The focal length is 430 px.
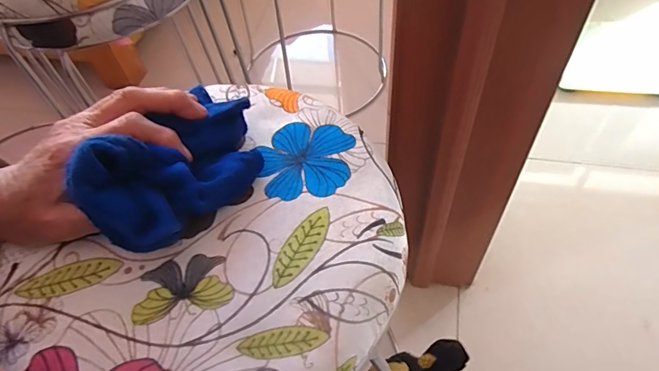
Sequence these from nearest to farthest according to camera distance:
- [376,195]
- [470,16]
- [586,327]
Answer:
1. [376,195]
2. [470,16]
3. [586,327]

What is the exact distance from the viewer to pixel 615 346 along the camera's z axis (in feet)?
2.113

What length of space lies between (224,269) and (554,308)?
2.023 ft

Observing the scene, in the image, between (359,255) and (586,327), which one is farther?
(586,327)

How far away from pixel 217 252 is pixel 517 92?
11.62 inches

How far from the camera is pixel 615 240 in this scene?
2.483ft

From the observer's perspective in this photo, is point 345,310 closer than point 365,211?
Yes

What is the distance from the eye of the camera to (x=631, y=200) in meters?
0.791

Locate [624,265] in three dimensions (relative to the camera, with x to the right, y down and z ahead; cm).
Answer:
(49.7, 13.5, 72.9)

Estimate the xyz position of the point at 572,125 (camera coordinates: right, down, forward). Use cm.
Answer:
(51.4, -12.7, 91.7)

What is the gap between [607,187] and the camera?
808 mm

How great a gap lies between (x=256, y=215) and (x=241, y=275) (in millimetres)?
45

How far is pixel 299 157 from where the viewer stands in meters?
0.325

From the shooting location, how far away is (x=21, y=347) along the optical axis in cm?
25.6

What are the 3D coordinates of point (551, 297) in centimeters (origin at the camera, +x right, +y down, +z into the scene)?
(36.2, 18.3, 70.8)

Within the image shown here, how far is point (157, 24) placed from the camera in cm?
110.3

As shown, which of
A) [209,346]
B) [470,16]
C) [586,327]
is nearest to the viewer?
[209,346]

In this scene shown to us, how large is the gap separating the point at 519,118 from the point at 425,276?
13.56 inches

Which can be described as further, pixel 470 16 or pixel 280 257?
pixel 470 16

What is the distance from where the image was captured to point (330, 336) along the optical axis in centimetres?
25.1

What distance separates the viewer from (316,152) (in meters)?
0.330

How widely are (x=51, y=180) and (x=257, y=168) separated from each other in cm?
12.8

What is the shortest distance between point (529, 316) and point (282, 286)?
56.8cm
